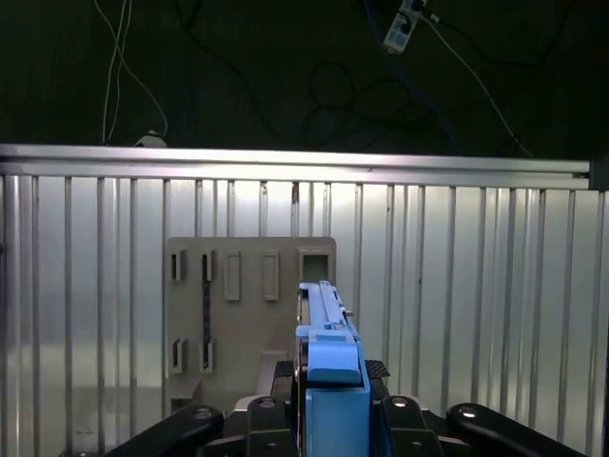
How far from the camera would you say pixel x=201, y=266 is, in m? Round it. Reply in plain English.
Pixel x=201, y=266 appears at a camera distance of 0.46 m.
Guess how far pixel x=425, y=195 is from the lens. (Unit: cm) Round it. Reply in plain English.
The estimated depth of pixel x=425, y=195 from the camera is 48 cm.
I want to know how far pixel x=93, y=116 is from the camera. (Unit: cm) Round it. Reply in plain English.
Seen from the camera, pixel x=93, y=116 lies at a depth of 127 cm.
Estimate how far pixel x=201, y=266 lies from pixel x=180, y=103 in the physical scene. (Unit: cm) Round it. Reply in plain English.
Measured in 3D, the distance from pixel x=180, y=103 to pixel x=201, y=266 is 98 cm.
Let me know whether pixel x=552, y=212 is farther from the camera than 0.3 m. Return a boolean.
True
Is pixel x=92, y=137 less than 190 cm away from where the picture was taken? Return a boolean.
True
